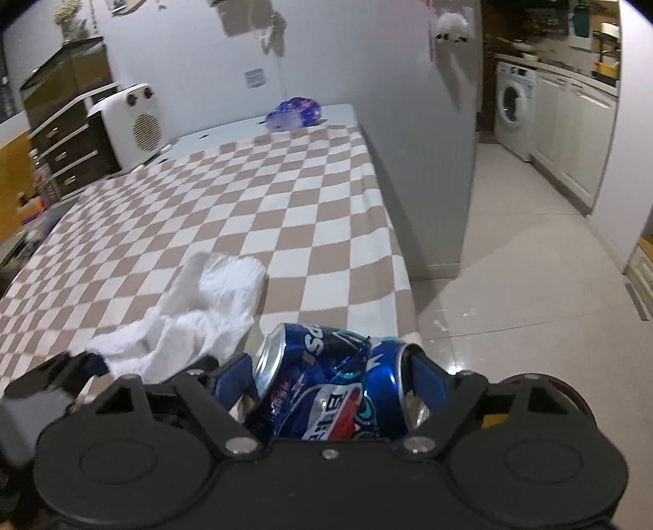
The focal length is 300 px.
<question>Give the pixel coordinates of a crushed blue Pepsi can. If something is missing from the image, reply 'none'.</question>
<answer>326,391</answer>
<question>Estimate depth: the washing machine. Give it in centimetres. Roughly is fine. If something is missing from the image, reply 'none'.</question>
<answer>196</answer>
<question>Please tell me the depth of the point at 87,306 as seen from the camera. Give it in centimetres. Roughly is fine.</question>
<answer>28</answer>
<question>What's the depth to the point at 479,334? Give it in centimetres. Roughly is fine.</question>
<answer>105</answer>
